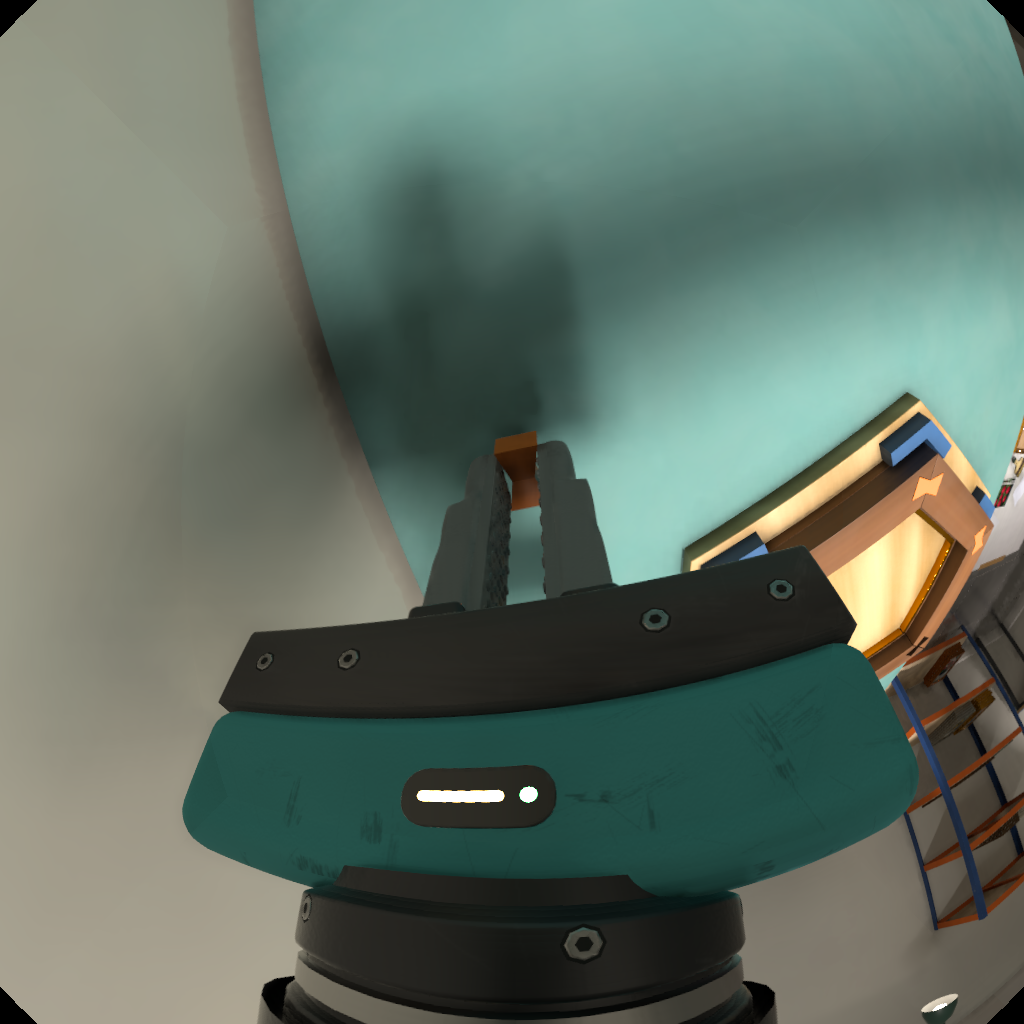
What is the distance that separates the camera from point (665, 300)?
0.146 meters

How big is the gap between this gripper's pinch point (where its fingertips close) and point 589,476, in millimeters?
53

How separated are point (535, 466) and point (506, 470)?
1.0 centimetres

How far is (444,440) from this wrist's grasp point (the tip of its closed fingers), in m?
0.051

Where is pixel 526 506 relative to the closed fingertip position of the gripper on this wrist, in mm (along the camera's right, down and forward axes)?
(1, 13, 1)

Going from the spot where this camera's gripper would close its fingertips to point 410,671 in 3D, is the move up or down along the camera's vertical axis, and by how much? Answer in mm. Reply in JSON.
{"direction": "down", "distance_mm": 39}

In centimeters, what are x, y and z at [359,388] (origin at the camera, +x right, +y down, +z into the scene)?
(-6.7, -5.4, 17.1)

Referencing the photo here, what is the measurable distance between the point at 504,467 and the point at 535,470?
1.3 cm

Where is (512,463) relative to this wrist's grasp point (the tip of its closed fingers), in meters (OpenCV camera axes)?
(-0.004, -0.002, -0.009)

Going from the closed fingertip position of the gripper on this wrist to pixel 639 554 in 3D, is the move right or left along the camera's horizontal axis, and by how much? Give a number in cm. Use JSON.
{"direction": "right", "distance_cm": 6.5}

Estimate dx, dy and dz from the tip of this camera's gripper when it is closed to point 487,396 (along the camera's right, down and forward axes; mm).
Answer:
(-15, -34, 21)

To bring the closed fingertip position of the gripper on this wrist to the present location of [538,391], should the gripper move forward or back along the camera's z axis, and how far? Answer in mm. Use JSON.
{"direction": "forward", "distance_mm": 19}

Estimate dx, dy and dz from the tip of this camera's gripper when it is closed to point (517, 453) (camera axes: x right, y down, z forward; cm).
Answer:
(-0.2, -0.5, -1.1)

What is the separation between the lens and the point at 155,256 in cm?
7.4

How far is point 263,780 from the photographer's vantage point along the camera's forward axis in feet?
0.152

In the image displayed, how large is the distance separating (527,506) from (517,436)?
0.026 m

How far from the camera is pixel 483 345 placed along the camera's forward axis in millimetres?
160

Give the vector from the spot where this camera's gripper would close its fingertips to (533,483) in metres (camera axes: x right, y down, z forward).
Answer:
(0.003, 0.005, -0.004)

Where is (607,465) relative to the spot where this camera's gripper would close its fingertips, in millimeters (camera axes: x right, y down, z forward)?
(40, -7, 38)

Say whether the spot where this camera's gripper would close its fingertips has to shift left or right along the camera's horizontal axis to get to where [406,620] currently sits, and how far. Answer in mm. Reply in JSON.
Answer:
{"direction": "left", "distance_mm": 23}
